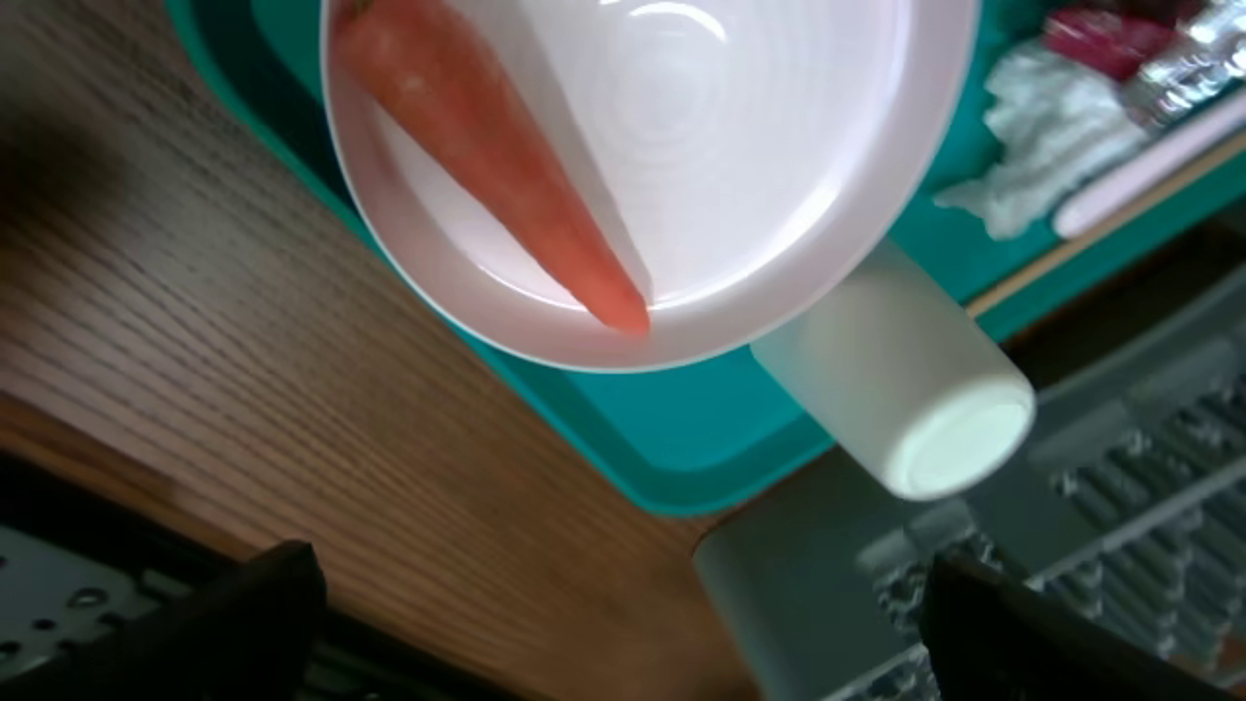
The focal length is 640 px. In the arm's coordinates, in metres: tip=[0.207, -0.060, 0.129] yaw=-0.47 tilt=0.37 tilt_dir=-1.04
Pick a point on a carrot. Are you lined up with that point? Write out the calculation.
Carrot: pixel (417, 57)
Where the gripper would land: (490, 215)
Error right in the image: about -0.013 m
Error up in the image: about 0.052 m
Image right, in the arm's axes = (cos(yaw), sin(yaw)) = (cos(-0.47), sin(-0.47)) = (0.892, -0.453)
Image up, in the arm's axes = (-sin(yaw), cos(yaw)) = (0.453, 0.892)
Move = error right * image right + error up * image up = -0.013 * (0.892, -0.453) + 0.052 * (0.453, 0.892) = (0.012, 0.052) m
Goal = tip + move = (0.207, -0.060) + (0.012, 0.052) = (0.219, -0.008) m
Length of the move = sqrt(0.012^2 + 0.052^2) = 0.053 m
Lined up (within 0.02 m)? 0.053 >= 0.02, so no
